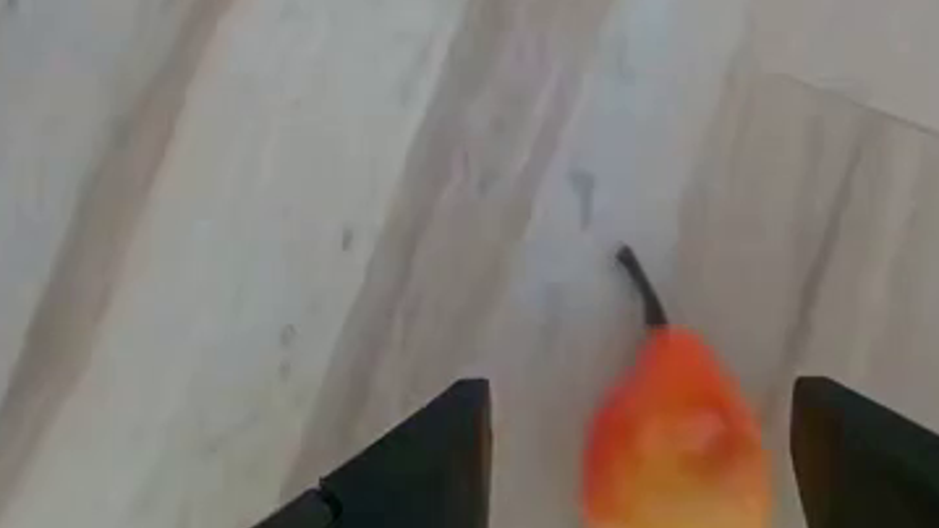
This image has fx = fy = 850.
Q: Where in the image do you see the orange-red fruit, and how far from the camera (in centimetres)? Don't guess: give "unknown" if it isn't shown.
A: (676,458), 11.7 cm
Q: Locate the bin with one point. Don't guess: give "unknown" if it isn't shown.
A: unknown
